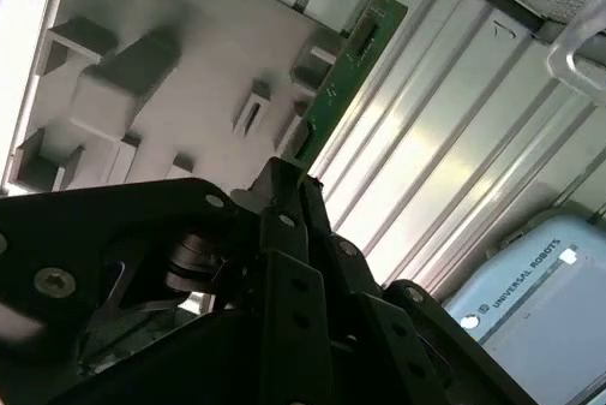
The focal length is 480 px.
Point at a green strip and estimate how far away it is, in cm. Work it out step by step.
Position in the image: (377, 25)
Edges: (299, 160), (392, 0)
Span in pixels = sqrt((392 - 299)^2 + (160 - 0)^2) = 185 px
Physical span ≈ 6.1 cm
Distance = focal length * physical span / span in pixels = 480 * 6.1 / 185 = 15.8 cm
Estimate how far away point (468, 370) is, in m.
0.102
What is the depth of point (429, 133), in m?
0.385
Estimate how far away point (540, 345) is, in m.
0.460
